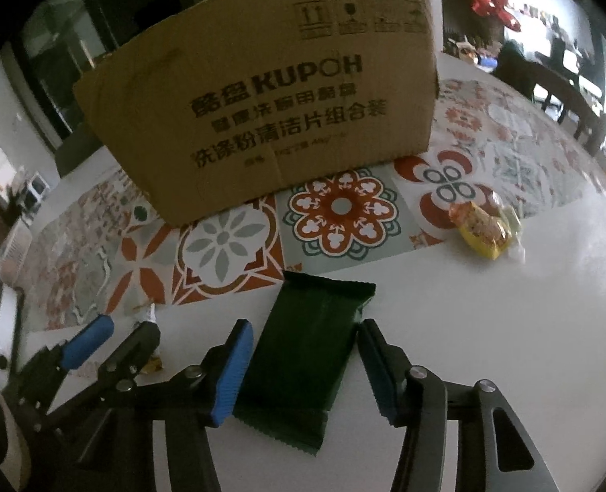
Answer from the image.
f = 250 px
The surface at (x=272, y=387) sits 10.5 cm from the camera.
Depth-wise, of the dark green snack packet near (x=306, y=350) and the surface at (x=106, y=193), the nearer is the dark green snack packet near (x=306, y=350).
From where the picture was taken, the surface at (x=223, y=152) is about 14.7 cm away.
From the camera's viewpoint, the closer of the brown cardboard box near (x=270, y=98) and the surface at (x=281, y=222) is the brown cardboard box near (x=270, y=98).
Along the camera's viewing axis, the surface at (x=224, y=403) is 6.8 cm out.
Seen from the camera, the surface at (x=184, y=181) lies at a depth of 15.6 cm.
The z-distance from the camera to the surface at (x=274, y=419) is 9.6 cm.
